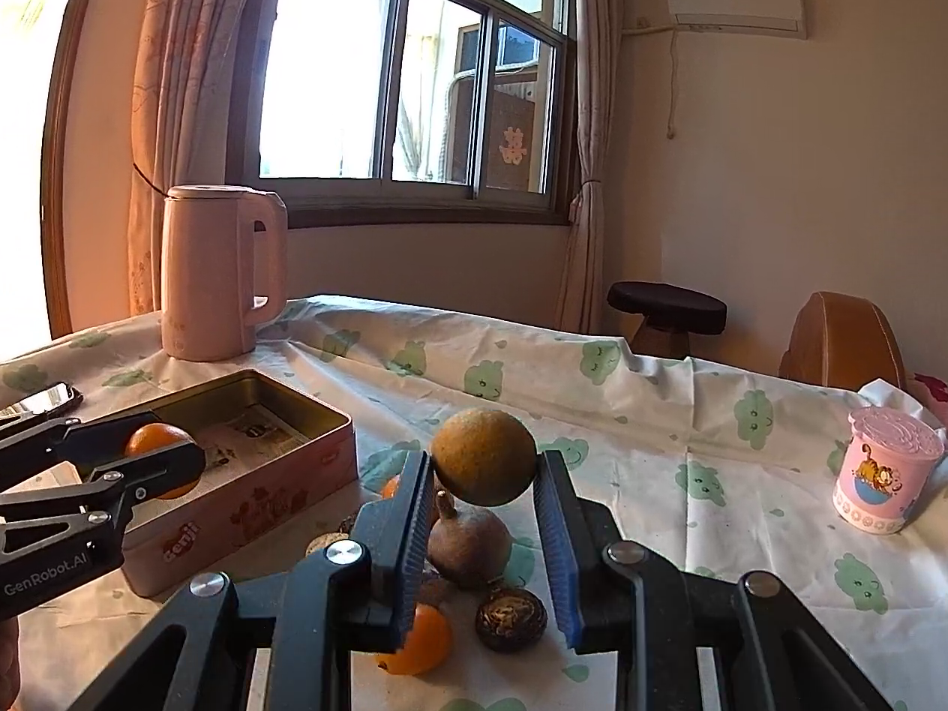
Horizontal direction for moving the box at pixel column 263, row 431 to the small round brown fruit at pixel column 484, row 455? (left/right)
Right

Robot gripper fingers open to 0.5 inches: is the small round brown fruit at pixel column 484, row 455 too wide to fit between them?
Yes

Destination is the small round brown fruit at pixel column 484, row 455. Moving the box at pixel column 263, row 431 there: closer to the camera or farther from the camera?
Closer

